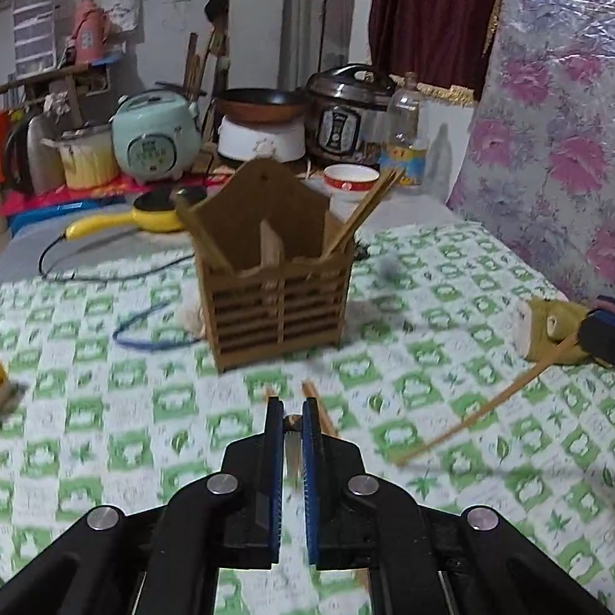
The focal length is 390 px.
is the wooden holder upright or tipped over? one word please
upright
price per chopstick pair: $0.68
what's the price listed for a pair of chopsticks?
$0.68 per pair
Tell me the width of the wooden slatted holder @ <282, 300> in the real world. (in m)
0.144
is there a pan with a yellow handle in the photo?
yes, there is
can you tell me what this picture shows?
a black gripper reaches over a table with a green and white patterned cloth, with a slatted wooden holder in the middle and kitchen appliances and pots behind it.
Checking: how far is the green-checked tablecloth @ <104, 388> from the wooden slatted holder @ <282, 300>, in m?
0.204
